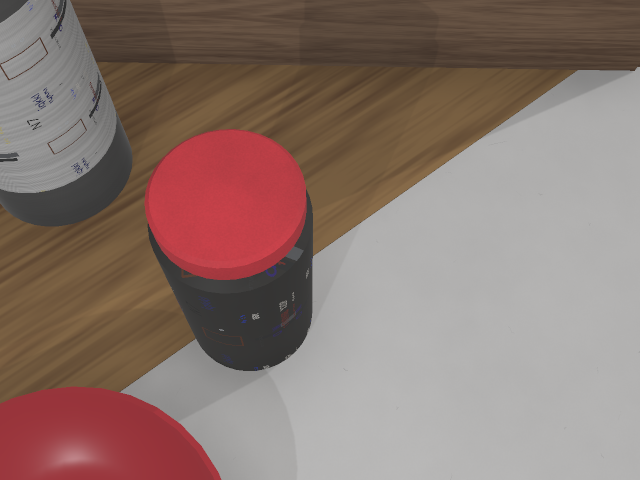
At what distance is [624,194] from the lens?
0.421 meters

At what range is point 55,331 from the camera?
374 mm

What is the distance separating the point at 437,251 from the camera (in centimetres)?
40.1

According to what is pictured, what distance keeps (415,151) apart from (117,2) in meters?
0.210

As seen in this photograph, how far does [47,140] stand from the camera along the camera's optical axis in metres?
0.337

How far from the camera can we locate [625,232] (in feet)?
1.341

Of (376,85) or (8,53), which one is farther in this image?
(376,85)

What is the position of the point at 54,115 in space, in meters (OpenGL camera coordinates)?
(-0.131, 0.062, -0.328)

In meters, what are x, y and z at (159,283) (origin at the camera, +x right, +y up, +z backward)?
(-0.094, -0.026, -0.388)

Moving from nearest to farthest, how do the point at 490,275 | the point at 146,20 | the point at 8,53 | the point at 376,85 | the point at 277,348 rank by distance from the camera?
the point at 8,53
the point at 277,348
the point at 490,275
the point at 146,20
the point at 376,85

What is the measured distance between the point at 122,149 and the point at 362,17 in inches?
6.79

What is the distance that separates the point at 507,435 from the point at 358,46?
0.263 m

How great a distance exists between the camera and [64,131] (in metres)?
0.340

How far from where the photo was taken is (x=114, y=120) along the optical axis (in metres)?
0.386

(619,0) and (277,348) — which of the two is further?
(619,0)

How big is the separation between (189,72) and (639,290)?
1.058 feet

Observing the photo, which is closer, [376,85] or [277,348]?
[277,348]

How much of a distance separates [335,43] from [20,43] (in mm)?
216

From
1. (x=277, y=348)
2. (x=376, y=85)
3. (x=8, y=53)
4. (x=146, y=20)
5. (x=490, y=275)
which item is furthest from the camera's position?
(x=376, y=85)

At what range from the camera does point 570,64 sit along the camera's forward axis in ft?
1.510

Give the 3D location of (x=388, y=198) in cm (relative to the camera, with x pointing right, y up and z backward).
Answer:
(4.3, 2.6, -41.6)

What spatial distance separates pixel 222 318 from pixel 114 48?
0.252 metres

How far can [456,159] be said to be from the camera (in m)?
0.431
